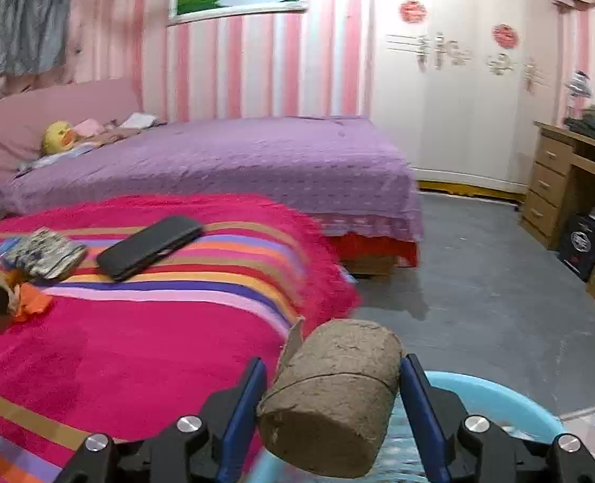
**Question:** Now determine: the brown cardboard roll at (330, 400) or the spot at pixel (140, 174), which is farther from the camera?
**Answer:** spot at pixel (140, 174)

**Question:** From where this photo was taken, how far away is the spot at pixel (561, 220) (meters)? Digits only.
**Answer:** 1.443

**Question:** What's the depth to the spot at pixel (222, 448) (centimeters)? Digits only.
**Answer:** 6.6

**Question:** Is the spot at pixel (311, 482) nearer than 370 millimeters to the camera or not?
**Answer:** Yes

